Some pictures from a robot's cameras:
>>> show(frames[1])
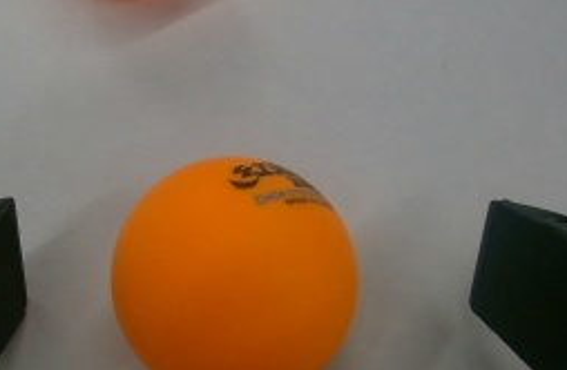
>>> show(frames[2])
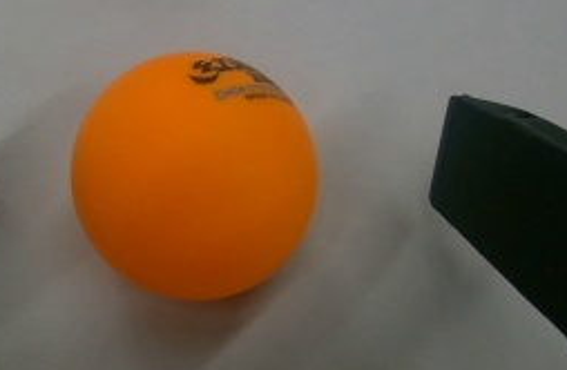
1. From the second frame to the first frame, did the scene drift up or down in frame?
down
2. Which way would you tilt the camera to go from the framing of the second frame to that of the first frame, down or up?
up
